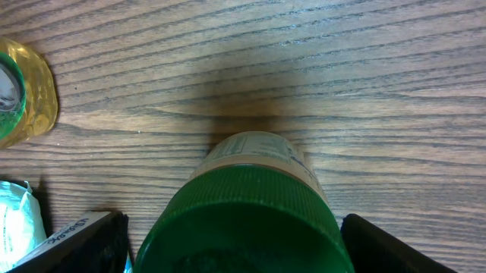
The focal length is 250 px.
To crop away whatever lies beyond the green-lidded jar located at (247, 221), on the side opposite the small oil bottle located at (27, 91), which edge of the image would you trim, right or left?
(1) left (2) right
2
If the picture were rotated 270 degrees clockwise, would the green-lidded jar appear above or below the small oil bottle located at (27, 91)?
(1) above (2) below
1
